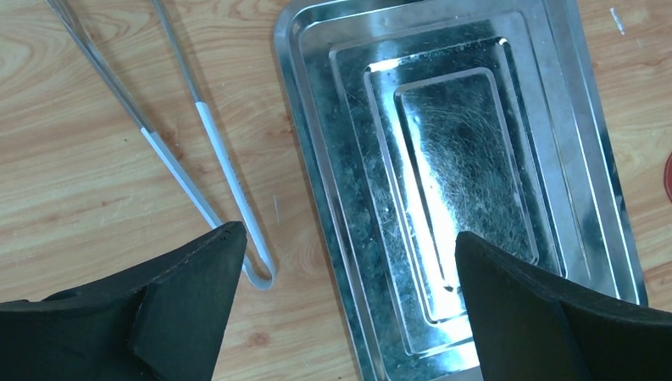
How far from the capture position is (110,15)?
0.937 ft

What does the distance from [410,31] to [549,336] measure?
0.917 feet

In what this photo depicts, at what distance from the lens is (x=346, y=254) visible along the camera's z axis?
0.29m

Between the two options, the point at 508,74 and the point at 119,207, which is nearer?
the point at 119,207

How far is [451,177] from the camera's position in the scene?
0.30m

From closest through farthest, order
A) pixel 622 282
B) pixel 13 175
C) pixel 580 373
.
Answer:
pixel 580 373
pixel 13 175
pixel 622 282

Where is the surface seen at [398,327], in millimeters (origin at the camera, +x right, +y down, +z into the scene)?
(52, 113, 299)

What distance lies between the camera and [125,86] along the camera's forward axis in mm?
286

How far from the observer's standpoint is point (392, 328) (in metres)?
0.30

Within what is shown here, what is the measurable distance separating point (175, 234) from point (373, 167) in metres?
0.16

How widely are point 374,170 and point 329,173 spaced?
3.7 cm

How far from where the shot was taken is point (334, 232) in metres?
0.29

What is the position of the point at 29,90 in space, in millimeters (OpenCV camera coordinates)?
(-230, -75, 281)

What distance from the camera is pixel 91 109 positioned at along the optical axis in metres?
0.28

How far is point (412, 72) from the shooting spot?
302 mm

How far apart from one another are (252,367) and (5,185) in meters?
0.23

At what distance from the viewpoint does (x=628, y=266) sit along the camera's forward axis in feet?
1.01

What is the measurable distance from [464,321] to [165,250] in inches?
9.81

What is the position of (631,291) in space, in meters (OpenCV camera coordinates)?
(0.262, 0.089, 0.309)

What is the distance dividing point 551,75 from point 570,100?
0.093 ft

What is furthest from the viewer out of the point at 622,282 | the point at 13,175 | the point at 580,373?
the point at 622,282

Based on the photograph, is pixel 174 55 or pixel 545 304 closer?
pixel 545 304

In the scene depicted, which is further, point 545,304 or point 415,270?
point 415,270
